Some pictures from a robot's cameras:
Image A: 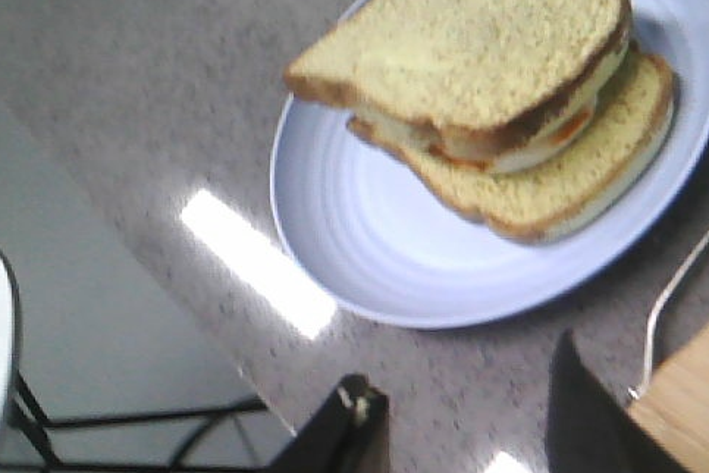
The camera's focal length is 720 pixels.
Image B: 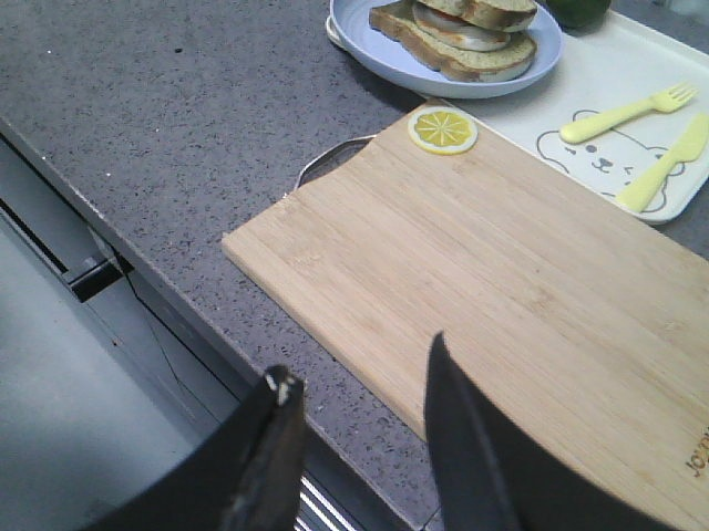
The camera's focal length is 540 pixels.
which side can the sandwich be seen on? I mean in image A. Right
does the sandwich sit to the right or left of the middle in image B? Right
